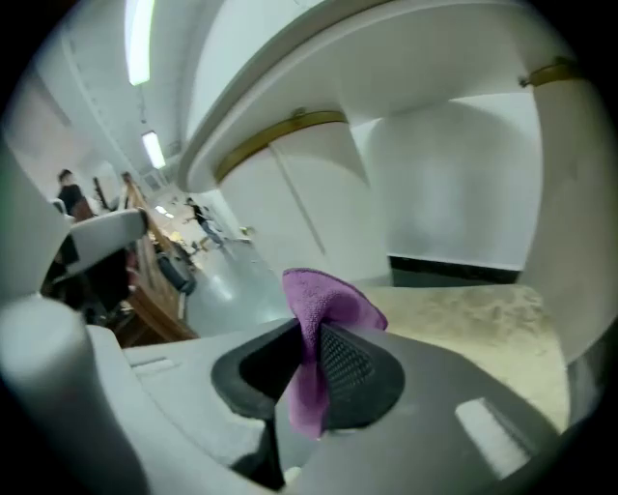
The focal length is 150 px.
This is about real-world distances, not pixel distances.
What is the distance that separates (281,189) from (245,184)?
7.0 centimetres

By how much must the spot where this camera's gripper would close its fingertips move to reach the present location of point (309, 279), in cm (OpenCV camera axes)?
(0.7, -2.6, 0.8)

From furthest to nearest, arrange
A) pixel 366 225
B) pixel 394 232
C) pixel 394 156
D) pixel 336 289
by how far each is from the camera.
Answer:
pixel 394 232 > pixel 394 156 > pixel 366 225 > pixel 336 289

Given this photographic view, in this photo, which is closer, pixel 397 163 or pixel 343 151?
pixel 343 151

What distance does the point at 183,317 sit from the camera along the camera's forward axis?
1.163m

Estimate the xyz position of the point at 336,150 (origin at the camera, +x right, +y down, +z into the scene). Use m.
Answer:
(0.050, -0.177, 0.239)

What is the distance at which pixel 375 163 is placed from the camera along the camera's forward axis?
0.521 m

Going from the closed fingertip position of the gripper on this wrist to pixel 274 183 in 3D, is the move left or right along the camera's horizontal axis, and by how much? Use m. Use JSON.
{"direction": "left", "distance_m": 0.052}

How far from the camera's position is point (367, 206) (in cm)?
31.8

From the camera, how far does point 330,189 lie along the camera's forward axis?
0.257 meters

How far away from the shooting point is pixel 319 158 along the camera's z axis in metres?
0.228

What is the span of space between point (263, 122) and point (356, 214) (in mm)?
240

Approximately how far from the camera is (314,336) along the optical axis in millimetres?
96

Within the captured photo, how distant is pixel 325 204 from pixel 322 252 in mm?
98

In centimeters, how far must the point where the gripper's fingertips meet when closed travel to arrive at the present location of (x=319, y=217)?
19.6

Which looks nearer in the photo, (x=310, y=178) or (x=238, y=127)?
(x=238, y=127)

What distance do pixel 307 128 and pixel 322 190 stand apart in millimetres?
111

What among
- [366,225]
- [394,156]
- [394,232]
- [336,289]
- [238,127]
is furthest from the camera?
[394,232]

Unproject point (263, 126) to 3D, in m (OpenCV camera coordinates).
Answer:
(-0.069, -0.181, 0.178)

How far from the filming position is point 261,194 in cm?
24.8

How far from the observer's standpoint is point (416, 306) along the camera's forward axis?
0.174 m

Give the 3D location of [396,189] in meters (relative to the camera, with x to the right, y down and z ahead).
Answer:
(0.360, -0.238, 0.529)

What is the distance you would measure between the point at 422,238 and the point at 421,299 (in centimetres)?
53.3

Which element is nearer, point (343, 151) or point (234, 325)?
point (343, 151)

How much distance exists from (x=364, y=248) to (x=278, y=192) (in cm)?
23.3

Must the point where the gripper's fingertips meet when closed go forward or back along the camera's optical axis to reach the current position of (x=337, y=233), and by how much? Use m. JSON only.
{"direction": "forward", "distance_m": 0.187}

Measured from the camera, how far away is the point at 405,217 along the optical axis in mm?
573
